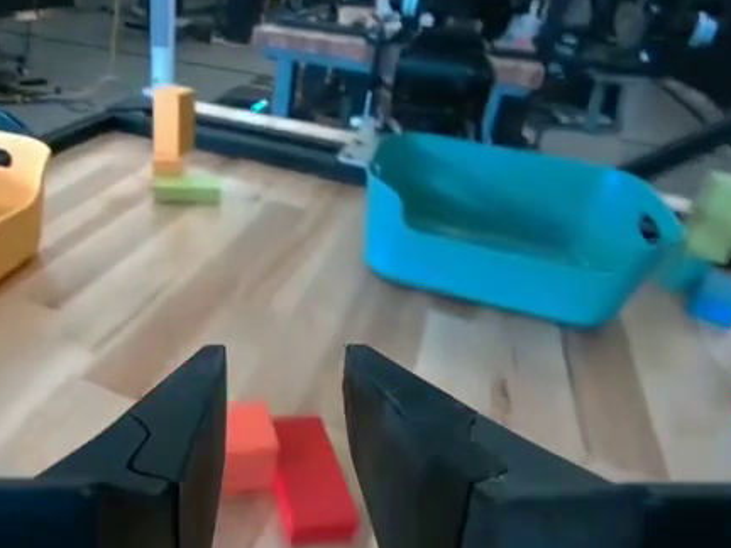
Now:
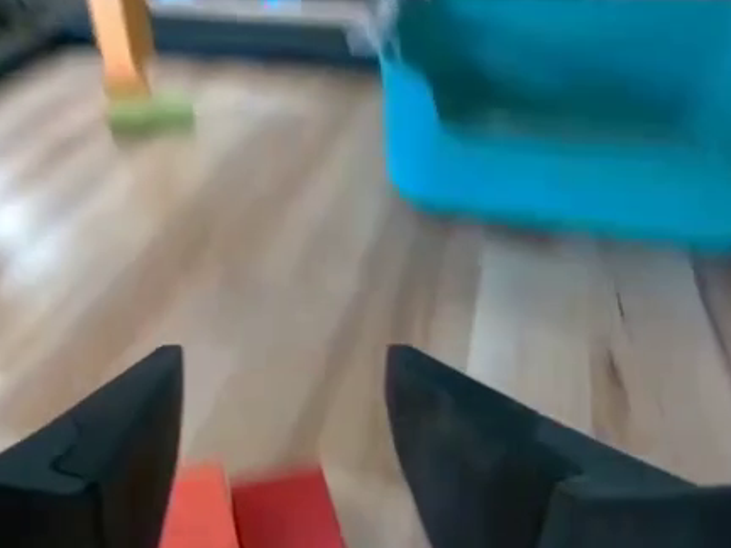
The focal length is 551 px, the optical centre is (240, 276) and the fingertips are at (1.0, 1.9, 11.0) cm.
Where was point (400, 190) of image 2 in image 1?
[372, 266]
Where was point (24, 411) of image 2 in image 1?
[112, 376]
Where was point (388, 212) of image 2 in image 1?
[362, 280]
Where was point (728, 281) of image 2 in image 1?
[582, 348]
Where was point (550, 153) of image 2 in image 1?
[475, 250]
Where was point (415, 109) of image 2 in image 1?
[388, 211]
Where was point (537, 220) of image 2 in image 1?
[465, 298]
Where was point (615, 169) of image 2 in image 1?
[514, 265]
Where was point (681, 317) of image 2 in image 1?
[550, 366]
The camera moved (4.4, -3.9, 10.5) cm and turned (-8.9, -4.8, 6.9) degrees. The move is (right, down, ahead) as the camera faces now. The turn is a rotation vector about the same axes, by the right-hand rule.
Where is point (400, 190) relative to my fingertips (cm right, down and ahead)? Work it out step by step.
Match in image 1: (372, 266)
Lens distortion: small
Corrected for the turn = (372, 266) rotated by (8.9, 4.8, -6.9) degrees = (417, 159)
Parallax in y = 159 − 190 = -31 px
Pixels from centre = 159 − 276 = -117 px
Depth = (focal length × move down − pixels from centre × move ahead) ÷ parallax = (551 × (-3.9) − (-117) × 10.5) ÷ (-31) = (-2148.9 − (-1228.5)) ÷ (-31) = -920.4 ÷ (-31) = 29.7 cm
Right of the camera = (x − centre x) × depth ÷ focal length = (400 − 240) × 29.7 ÷ 551 = 8.6 cm
Down from the camera = (y − centre y) × depth ÷ focal length = (190 − 276) × 29.7 ÷ 551 = -4.6 cm
From the fingertips = (right, down, depth) − fingertips = (8.6, -4.6, 29.7) − (1.0, 1.9, 11.0) = (7.6, -6.5, 18.7) cm
Between the fingers? no
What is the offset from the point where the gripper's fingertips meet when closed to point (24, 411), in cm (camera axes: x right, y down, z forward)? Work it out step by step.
Match in image 1: (112, 376)
Lens distortion: small
Corrected for the turn = (112, 376) rotated by (8.9, 4.8, -6.9) degrees = (169, 300)
Parallax in x = 169 − 24 = 145 px
Pixels from centre = 169 − 240 = -71 px
Depth = (focal length × move right − pixels from centre × move ahead) ÷ parallax = (551 × 4.4 − (-71) × 10.5) ÷ 145 = (2424.4 − (-745.5)) ÷ 145 = 3169.9 ÷ 145 = 21.9 cm
Right of the camera = (x − centre x) × depth ÷ focal length = (24 − 240) × 21.9 ÷ 551 = -8.6 cm
Down from the camera = (y − centre y) × depth ÷ focal length = (411 − 276) × 21.9 ÷ 551 = 5.4 cm
From the fingertips = (right, down, depth) − fingertips = (-8.6, 5.4, 21.9) − (1.0, 1.9, 11.0) = (-9.6, 3.5, 10.9) cm
Between the fingers? no
